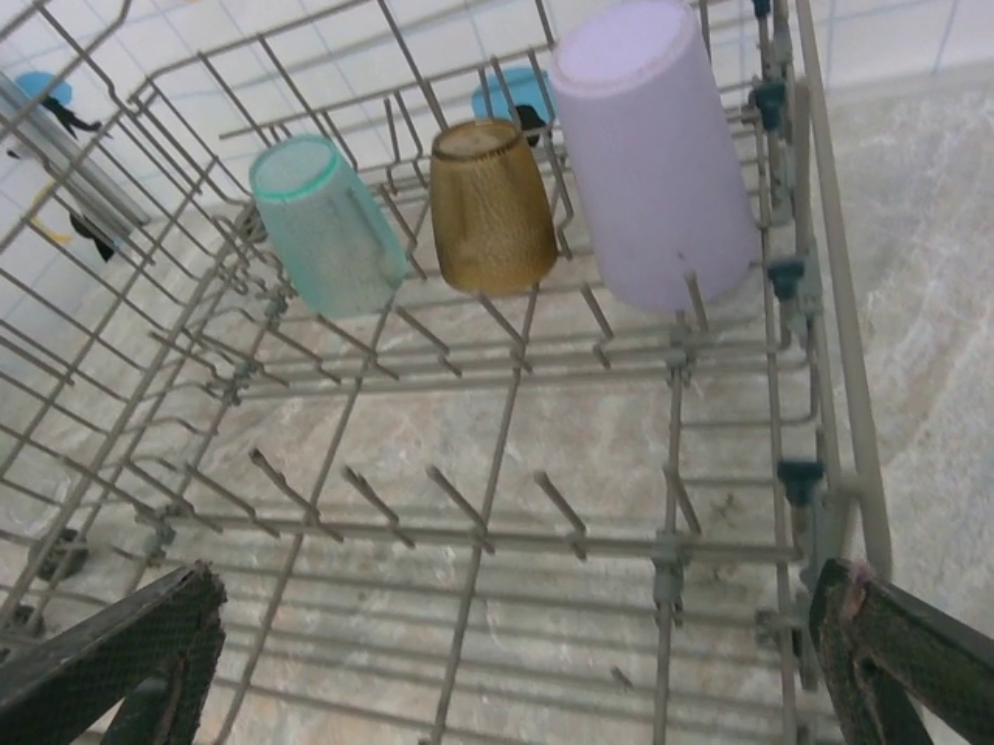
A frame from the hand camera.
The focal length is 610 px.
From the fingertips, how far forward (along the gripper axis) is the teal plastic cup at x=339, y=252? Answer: 29.0 cm
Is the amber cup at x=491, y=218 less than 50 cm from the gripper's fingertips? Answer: yes
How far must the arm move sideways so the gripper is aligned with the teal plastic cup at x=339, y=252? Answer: 10.4 cm to the left
